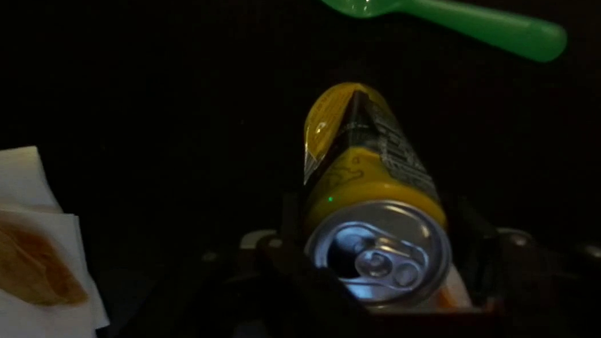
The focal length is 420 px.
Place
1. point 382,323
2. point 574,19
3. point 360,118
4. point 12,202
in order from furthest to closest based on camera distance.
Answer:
point 12,202 > point 574,19 > point 360,118 > point 382,323

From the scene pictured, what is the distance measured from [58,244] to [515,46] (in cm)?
35.5

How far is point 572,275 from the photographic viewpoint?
116mm

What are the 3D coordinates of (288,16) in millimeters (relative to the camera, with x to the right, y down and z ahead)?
(-7, -94, 258)

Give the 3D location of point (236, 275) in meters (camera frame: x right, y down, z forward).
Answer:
(-0.018, 0.029, 0.115)

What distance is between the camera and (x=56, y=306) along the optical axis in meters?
0.356

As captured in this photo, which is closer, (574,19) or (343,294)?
(343,294)

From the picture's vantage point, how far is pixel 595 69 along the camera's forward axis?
261 mm

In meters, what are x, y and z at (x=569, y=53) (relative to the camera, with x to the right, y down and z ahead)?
(0.164, -0.070, 0.258)

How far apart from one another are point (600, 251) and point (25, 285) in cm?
38.8

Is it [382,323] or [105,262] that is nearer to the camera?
[382,323]

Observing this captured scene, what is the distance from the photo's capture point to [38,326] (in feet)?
1.208

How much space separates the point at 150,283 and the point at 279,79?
0.204 meters

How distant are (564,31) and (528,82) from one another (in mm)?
34

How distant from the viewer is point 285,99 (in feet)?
0.917

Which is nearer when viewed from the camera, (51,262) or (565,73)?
(565,73)

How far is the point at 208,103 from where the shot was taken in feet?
0.931

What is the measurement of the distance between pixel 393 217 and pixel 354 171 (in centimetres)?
2.3

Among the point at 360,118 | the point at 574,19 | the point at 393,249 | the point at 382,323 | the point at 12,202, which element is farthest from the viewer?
the point at 12,202

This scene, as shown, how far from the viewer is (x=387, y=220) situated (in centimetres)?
14.9

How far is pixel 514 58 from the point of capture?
0.855 feet

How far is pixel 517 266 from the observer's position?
10.5cm

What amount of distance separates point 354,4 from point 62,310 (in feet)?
1.114
